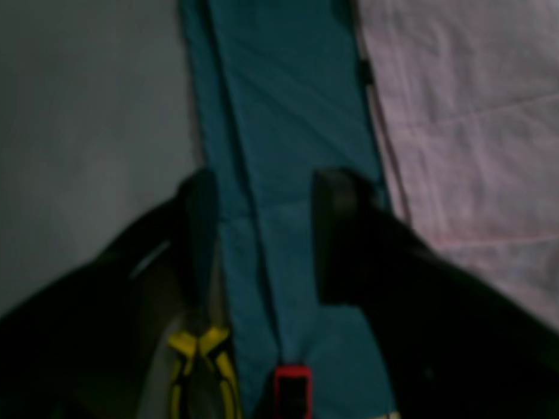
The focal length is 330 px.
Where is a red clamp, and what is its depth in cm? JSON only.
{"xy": [291, 375], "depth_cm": 24.8}
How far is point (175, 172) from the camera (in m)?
0.26
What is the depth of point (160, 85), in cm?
25.7
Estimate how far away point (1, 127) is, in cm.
25.8
